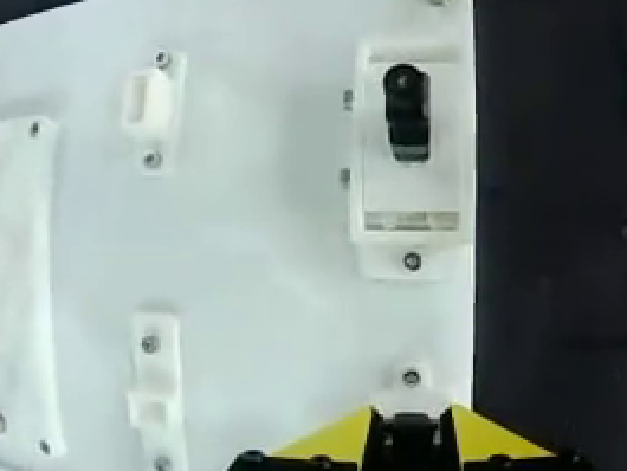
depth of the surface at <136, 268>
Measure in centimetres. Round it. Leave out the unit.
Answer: 15
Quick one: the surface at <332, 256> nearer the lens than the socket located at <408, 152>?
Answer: no
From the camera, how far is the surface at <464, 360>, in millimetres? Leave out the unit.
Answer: 128
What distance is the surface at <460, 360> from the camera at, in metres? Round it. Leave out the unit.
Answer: 0.13
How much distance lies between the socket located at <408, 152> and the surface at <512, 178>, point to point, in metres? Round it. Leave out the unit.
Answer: 0.05
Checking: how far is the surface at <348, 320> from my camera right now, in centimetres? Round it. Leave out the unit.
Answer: 14
